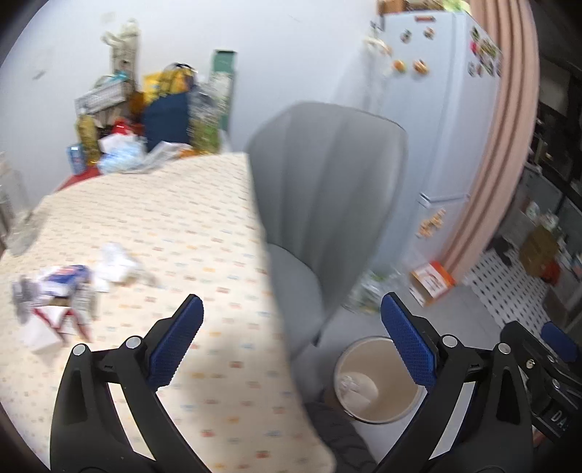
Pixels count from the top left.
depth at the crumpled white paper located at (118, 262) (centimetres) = 20.0
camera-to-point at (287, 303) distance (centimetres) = 56.6
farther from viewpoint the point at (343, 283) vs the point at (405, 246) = point at (405, 246)
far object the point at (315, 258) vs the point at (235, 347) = point at (315, 258)
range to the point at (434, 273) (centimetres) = 112.1
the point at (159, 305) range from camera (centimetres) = 20.7
